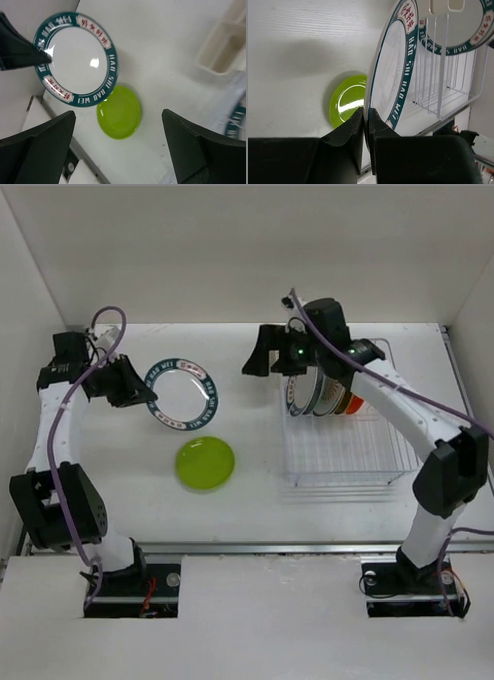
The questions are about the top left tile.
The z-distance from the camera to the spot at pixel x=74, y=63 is 309 millimetres.
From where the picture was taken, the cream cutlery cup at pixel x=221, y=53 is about 305 millimetres away.
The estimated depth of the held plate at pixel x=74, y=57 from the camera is 305 millimetres.
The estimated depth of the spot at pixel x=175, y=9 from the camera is 361 millimetres.
